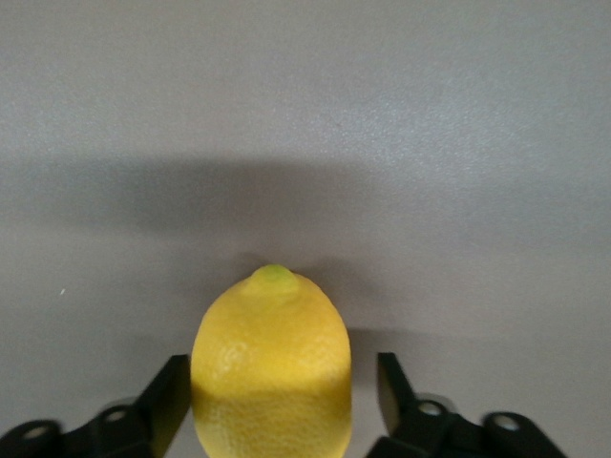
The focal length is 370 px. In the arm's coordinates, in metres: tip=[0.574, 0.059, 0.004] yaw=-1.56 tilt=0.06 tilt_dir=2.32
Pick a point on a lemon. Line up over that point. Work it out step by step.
Lemon: pixel (270, 357)
Going straight down, the gripper lands at: (283, 364)
Gap right in the picture: about 0.000 m
Gap up in the picture: about 0.024 m
Picture right, in the arm's axes = (cos(yaw), sin(yaw)) = (cos(-1.56), sin(-1.56)) = (0.011, -1.000)
Picture up, in the arm's axes = (-sin(yaw), cos(yaw)) = (1.000, 0.011)
Move = gap right * picture right + gap up * picture up = 0.000 * (0.011, -1.000) + 0.024 * (1.000, 0.011) = (0.024, 0.000) m
New position = tip + move = (0.574, 0.059) + (0.024, 0.000) = (0.598, 0.059) m
Length of the move = sqrt(0.024^2 + 0.000^2) = 0.024 m
Already lined up (within 0.02 m)? 0.024 >= 0.02, so no
